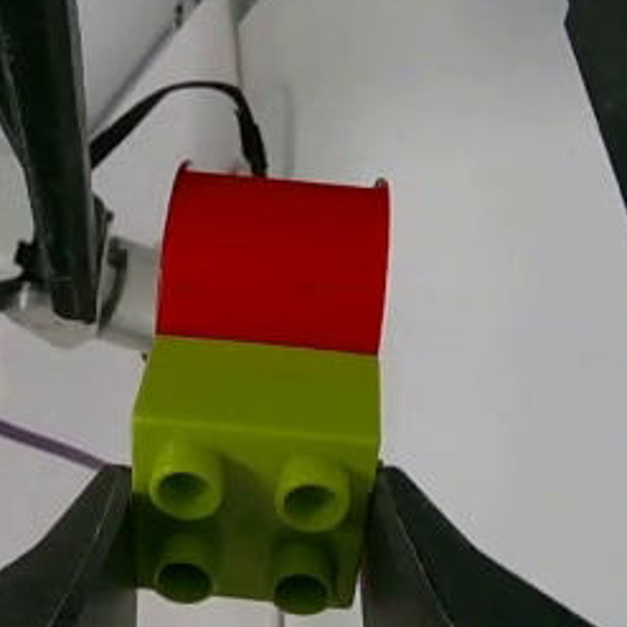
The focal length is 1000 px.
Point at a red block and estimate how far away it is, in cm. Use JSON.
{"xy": [280, 265], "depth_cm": 13.9}
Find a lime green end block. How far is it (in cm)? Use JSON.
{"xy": [257, 437], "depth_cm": 12.5}
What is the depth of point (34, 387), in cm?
90.2
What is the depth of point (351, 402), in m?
0.131
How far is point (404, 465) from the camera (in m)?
0.469
